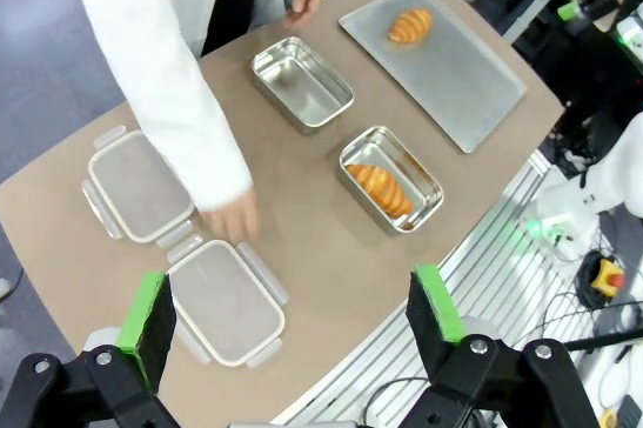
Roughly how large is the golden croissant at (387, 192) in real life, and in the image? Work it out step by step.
Real size ≈ 11.7 cm
Endpoints: (363, 164), (405, 213)
Size in pixels = sqrt((405 - 363)^2 + (213 - 164)^2) = 65 px
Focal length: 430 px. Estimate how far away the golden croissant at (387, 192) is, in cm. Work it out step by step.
Depth = focal length * real size / size in pixels = 430 * 11.7 / 65 = 77.4 cm
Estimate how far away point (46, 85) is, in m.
1.66
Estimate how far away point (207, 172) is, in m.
0.56
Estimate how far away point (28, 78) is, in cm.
166.2
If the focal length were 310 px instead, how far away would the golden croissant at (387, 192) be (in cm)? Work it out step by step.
Depth = focal length * real size / size in pixels = 310 * 11.7 / 65 = 55.8 cm
